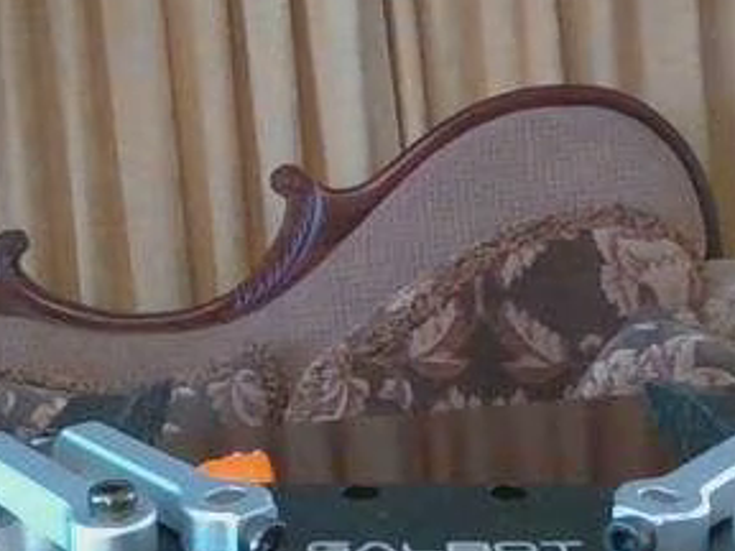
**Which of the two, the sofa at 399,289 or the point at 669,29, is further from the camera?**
the point at 669,29

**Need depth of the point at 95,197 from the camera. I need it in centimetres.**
about 245.4 centimetres

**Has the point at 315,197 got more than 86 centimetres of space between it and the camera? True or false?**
true

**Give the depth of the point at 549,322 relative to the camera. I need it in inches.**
about 64.9 inches

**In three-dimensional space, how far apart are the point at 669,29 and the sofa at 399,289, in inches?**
about 42.3 inches

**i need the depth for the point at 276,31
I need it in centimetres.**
about 236.8 centimetres

